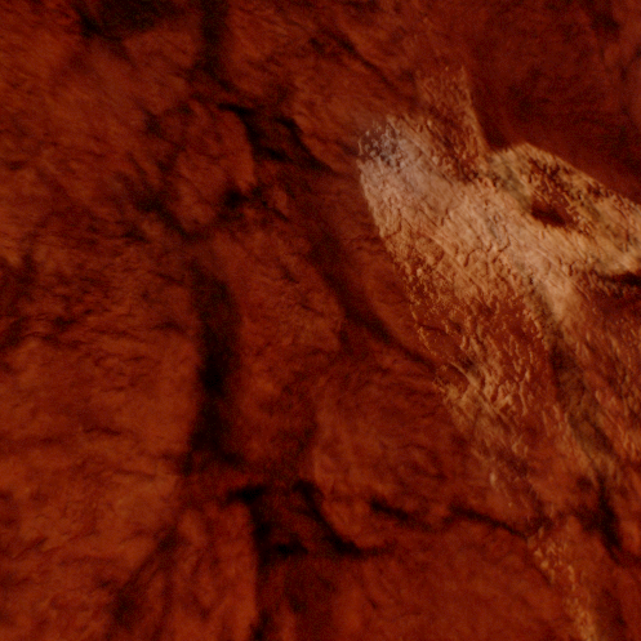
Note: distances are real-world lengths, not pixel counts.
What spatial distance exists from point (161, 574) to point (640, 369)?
3.40m

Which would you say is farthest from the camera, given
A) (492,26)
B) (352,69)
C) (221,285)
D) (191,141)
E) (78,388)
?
(492,26)

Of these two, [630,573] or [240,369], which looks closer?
[240,369]

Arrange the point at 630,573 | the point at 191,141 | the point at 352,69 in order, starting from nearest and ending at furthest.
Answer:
the point at 191,141
the point at 630,573
the point at 352,69

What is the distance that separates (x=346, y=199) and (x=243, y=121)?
2.99ft

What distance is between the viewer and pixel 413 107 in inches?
135

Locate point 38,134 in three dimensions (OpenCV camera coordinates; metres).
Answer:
(-1.39, -0.92, 1.88)

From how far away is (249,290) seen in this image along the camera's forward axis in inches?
89.9

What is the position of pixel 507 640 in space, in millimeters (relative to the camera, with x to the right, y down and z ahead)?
(1083, 1855, 2670)

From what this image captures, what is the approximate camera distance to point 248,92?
2.85 m

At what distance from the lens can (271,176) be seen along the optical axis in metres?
2.68

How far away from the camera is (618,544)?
9.38ft

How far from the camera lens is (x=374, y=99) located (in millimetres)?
3300

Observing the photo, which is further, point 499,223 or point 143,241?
point 499,223

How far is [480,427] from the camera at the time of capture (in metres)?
2.73

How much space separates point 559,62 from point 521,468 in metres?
3.95

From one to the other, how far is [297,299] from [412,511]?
58.1 inches

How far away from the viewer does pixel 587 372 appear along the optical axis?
3.03 metres

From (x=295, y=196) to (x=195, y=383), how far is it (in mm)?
1416

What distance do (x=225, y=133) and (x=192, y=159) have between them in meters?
0.38

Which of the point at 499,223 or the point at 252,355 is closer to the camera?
the point at 252,355

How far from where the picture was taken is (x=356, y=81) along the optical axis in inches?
129

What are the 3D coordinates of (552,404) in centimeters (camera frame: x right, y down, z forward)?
(152, 53, 287)
